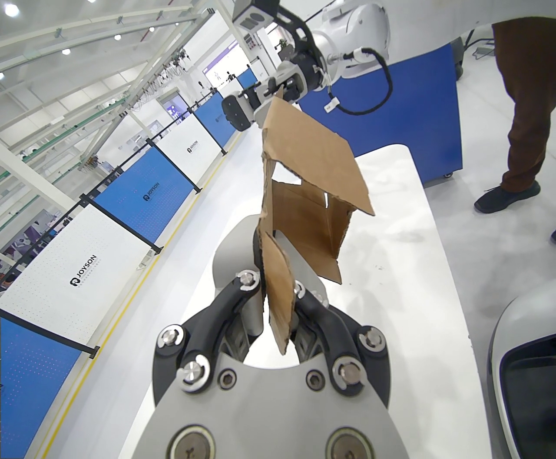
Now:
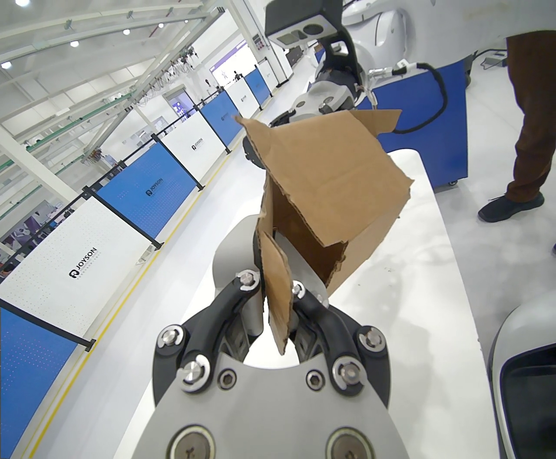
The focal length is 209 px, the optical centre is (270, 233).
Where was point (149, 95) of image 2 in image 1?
[143, 99]
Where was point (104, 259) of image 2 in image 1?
[104, 266]
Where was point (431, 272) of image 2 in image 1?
[422, 268]
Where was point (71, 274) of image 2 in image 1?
[72, 282]
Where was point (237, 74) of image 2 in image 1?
[230, 74]
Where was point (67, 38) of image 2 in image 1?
[58, 47]
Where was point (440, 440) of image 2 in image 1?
[434, 439]
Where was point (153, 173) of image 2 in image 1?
[150, 177]
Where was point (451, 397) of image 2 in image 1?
[444, 395]
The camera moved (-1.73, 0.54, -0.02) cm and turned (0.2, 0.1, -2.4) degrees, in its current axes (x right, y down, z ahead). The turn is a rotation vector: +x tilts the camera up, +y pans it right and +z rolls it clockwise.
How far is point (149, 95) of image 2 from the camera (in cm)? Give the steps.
In image 1: (143, 99)
Lens distortion: too large to triangulate
Estimated depth ≈ 540.6 cm
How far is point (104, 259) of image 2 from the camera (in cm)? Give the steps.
In image 1: (104, 266)
Lens distortion: too large to triangulate
Estimated depth ≈ 232.7 cm
